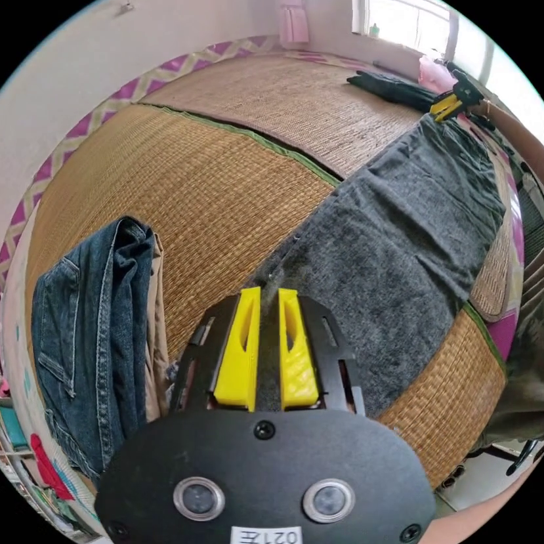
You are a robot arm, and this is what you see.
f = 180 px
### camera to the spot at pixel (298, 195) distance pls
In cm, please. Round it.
around 44 cm

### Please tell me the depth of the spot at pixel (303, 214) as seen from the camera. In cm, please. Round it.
around 41 cm

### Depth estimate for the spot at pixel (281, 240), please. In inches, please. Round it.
around 15 in

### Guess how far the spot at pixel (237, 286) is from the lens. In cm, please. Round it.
around 37 cm

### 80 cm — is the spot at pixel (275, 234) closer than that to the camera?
yes

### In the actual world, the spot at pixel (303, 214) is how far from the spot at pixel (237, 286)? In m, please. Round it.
around 0.22 m

